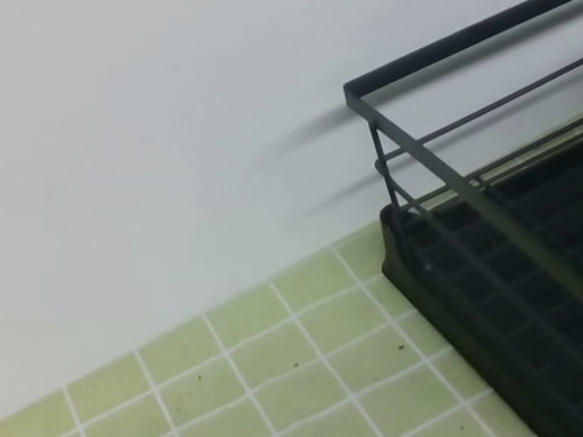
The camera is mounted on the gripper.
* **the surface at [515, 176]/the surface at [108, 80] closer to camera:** the surface at [108, 80]
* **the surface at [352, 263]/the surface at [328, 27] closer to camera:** the surface at [328, 27]
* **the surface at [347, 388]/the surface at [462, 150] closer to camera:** the surface at [347, 388]
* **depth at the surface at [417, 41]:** 21.7 inches
